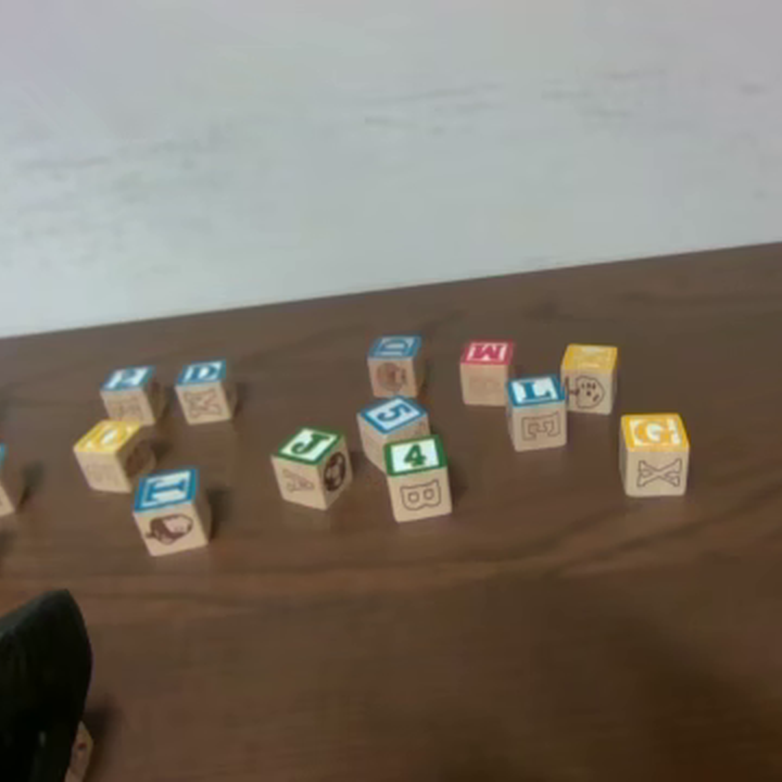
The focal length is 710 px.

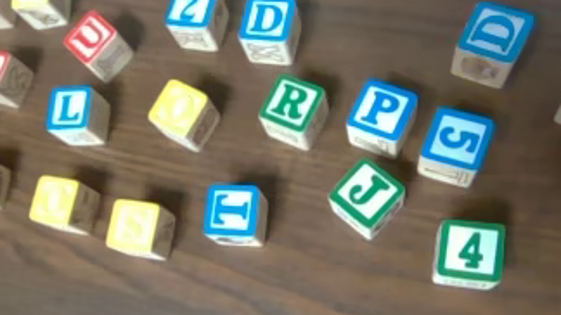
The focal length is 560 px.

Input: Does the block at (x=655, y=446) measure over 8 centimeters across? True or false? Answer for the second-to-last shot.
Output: false
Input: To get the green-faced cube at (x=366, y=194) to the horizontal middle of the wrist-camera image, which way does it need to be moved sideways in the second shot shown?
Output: left
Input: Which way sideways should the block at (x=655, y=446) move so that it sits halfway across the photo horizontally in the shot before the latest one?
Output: left
